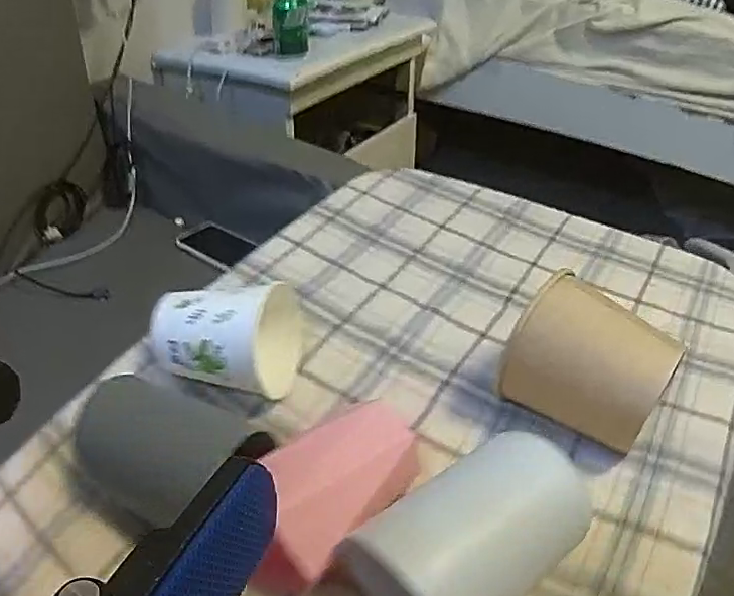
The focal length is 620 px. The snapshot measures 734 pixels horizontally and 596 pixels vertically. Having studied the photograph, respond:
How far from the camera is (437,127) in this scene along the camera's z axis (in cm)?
177.0

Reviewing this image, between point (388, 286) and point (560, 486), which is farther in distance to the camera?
point (388, 286)

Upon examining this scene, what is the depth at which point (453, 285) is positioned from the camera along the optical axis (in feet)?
1.550

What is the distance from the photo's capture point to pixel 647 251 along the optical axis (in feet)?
1.645

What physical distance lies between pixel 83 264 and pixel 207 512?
33.45 inches

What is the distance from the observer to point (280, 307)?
38.4 centimetres

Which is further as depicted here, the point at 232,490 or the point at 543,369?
the point at 543,369

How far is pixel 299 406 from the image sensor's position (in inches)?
15.02

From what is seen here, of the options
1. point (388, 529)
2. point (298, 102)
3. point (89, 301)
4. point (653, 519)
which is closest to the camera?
point (388, 529)

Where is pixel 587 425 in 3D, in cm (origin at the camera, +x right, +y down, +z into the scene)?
(12.0, 7.2, 32.4)

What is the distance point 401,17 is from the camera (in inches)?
49.62

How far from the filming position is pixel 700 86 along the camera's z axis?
3.519ft

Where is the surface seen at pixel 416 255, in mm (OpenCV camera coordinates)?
(40, -35, 507)

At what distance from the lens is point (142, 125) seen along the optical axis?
2.948 feet

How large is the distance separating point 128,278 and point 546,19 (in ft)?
3.222

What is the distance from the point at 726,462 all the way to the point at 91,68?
3.765 ft

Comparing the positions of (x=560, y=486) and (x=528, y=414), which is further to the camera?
(x=528, y=414)

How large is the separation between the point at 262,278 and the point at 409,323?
0.127m

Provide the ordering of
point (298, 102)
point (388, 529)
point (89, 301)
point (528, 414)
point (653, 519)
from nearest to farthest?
point (388, 529) → point (653, 519) → point (528, 414) → point (89, 301) → point (298, 102)

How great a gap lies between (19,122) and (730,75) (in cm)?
128.4

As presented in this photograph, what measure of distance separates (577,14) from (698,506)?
1153 millimetres

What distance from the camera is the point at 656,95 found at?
1.122 meters

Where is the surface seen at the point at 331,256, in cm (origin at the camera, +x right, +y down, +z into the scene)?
(-2.9, -3.4, 50.9)
